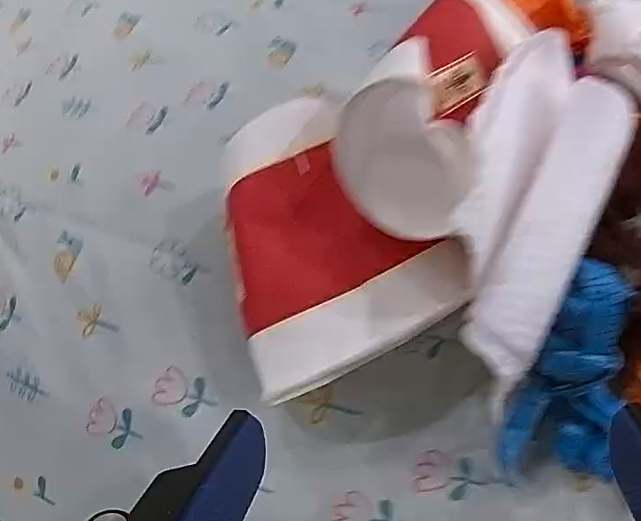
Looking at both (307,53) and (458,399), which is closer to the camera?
(458,399)

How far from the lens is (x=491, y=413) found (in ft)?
0.583

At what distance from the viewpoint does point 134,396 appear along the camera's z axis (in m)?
0.192

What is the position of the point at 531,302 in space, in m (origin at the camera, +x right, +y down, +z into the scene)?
(0.056, 0.011, 0.139)

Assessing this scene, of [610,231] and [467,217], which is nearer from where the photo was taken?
[467,217]

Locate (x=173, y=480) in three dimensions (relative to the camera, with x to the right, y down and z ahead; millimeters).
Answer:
(-29, 40, 94)

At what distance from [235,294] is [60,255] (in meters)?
0.084

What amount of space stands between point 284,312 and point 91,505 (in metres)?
0.106

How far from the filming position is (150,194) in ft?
0.745

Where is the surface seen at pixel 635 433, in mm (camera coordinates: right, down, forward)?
(61, 35, 91)

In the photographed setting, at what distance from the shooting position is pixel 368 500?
17.0cm

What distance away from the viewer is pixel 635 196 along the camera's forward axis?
0.171 meters

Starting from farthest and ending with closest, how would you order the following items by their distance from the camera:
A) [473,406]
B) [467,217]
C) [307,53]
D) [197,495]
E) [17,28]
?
[17,28] → [307,53] → [473,406] → [467,217] → [197,495]

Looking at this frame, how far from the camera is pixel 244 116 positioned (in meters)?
0.239

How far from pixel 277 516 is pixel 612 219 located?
6.10 inches

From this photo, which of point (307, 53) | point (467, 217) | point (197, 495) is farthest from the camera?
point (307, 53)

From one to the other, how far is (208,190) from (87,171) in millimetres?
64

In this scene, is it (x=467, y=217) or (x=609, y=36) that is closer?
(x=467, y=217)

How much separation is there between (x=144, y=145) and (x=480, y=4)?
0.155 m

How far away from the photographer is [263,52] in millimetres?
256

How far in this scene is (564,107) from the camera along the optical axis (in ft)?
0.520

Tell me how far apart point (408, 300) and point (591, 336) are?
0.058m

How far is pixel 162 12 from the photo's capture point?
277 millimetres
